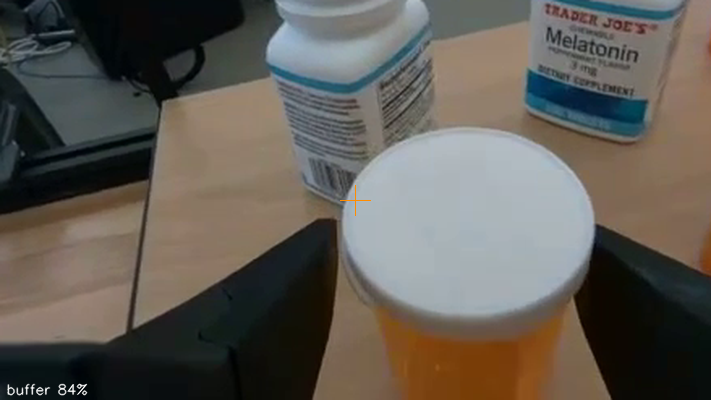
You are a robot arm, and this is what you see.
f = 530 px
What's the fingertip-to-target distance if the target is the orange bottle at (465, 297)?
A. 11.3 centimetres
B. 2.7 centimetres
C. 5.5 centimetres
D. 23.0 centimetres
B

